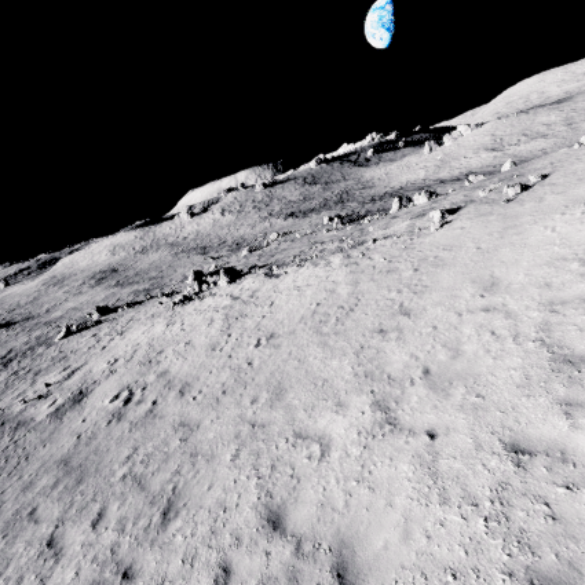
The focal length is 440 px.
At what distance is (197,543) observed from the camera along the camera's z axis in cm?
737

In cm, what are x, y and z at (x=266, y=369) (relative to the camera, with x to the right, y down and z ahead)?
(-83, 237, 1318)

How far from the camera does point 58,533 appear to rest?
8995 mm

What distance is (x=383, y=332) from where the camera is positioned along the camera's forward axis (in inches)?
475

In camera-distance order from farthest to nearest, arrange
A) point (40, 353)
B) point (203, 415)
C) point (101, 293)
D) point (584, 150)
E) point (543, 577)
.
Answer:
point (101, 293) > point (40, 353) > point (584, 150) > point (203, 415) > point (543, 577)

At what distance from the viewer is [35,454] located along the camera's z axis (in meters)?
13.5

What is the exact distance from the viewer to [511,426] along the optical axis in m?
7.23

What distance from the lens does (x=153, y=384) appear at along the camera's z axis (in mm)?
15801

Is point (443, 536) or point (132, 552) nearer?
point (443, 536)

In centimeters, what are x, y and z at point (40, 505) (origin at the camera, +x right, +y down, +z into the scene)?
(-644, 548, 1036)

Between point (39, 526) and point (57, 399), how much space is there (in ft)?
33.6

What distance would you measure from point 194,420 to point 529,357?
8078mm

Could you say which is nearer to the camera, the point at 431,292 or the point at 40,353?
the point at 431,292

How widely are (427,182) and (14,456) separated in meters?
68.9

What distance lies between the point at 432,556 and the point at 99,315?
142ft

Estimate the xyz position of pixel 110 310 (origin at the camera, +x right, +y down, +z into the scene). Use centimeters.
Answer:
(-1900, 196, 4407)

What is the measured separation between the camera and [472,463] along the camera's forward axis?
684cm

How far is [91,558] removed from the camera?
7.90 meters

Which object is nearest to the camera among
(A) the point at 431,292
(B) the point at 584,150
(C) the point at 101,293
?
(A) the point at 431,292

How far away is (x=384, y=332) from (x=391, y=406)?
3376 millimetres

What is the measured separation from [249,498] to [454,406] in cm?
410

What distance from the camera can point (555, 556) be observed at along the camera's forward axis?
516cm

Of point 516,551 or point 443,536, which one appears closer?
point 516,551
